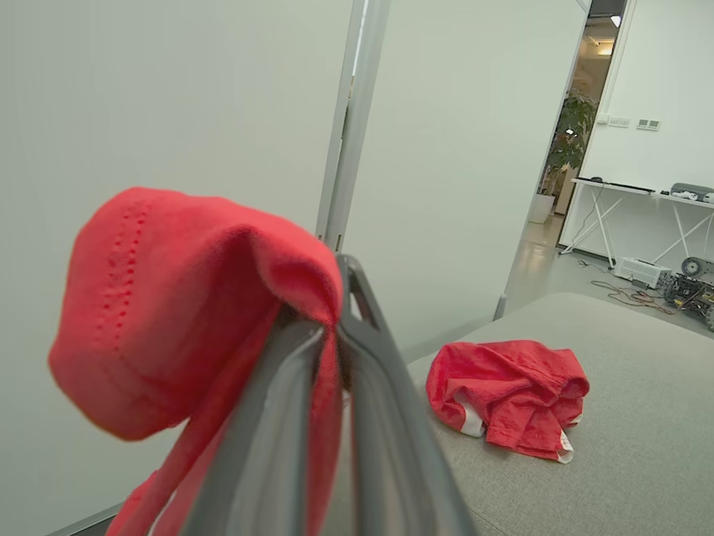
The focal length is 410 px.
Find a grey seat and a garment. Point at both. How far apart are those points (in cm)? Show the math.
Grey seat: pixel (680, 487), depth ≈ 44.4 cm
Garment: pixel (508, 386), depth ≈ 48.2 cm
Difference across the image ≈ 21.7 cm
Depth difference = 48.2 − 44.4 = 3.8 cm
Distance = √(difference across the image² + depth difference²) = √(21.7² + 3.8²) = 22.0 cm
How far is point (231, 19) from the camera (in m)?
0.504
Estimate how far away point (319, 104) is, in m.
0.657
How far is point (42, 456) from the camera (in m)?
0.511
